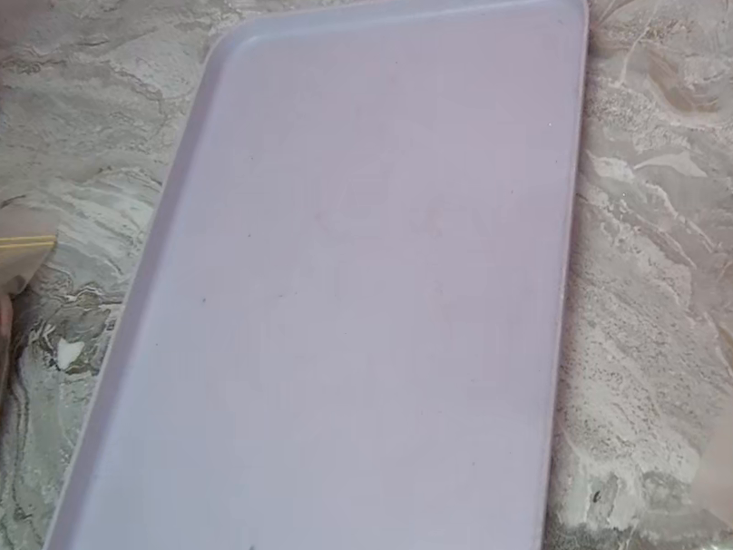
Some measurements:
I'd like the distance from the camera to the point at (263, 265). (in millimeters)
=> 401 mm
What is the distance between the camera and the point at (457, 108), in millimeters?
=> 377 mm
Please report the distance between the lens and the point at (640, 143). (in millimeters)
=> 311 mm
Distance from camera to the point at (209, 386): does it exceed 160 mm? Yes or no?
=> Yes
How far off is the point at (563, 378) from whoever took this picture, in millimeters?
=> 281 mm
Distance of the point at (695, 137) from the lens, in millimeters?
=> 296 mm
